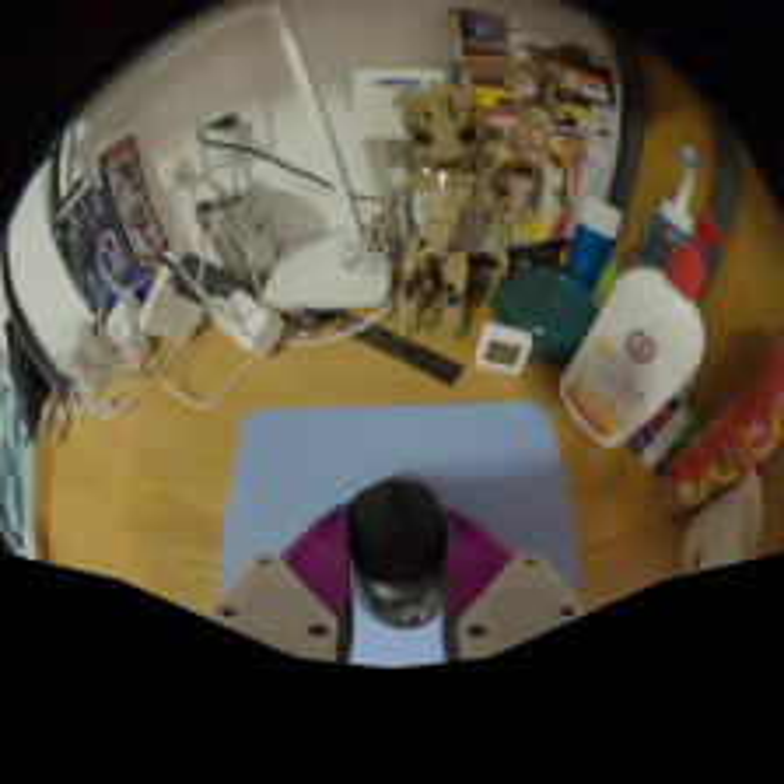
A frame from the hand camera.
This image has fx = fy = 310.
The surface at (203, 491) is 0 cm above the work surface.
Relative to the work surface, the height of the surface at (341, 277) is 2 cm.
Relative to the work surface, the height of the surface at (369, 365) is 0 cm.
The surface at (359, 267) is 3 cm above the work surface.
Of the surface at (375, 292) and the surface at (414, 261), the surface at (375, 292) is lower.
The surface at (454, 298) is 4 cm above the work surface.
